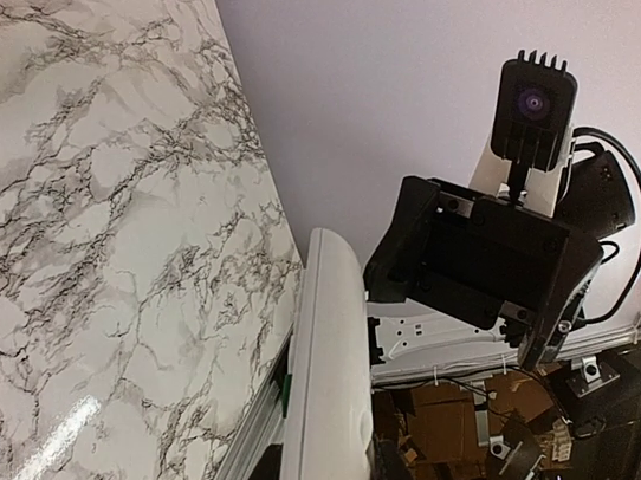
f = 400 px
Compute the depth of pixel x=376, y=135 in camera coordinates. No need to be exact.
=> 28 in
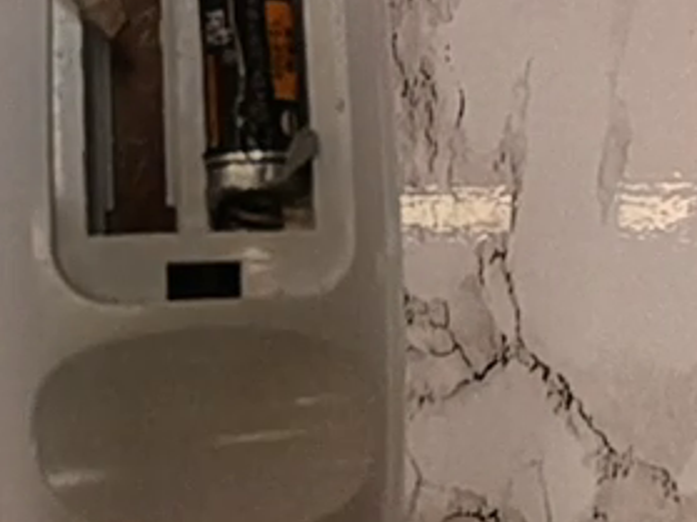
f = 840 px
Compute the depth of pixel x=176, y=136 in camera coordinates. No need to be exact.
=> 3 in
